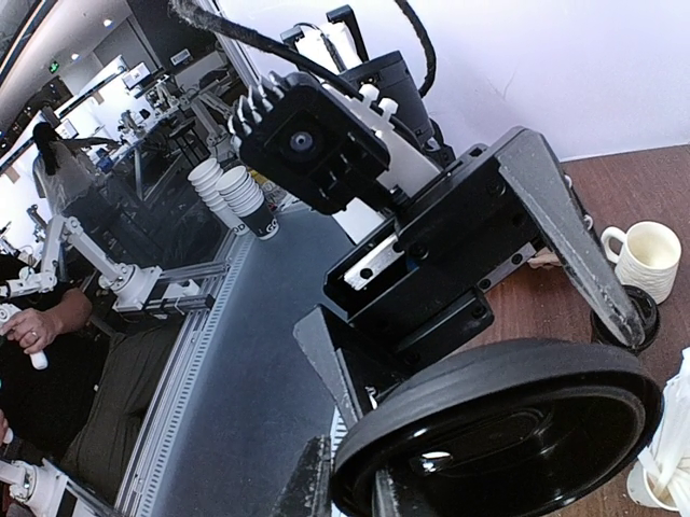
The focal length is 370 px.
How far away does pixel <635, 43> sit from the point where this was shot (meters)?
0.494 m
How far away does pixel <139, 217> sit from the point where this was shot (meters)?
2.916 m
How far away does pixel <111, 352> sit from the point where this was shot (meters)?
0.863 m
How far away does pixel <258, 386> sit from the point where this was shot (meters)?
0.611 m
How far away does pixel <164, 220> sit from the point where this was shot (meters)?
3.051 m
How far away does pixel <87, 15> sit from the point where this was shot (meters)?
2.876 m
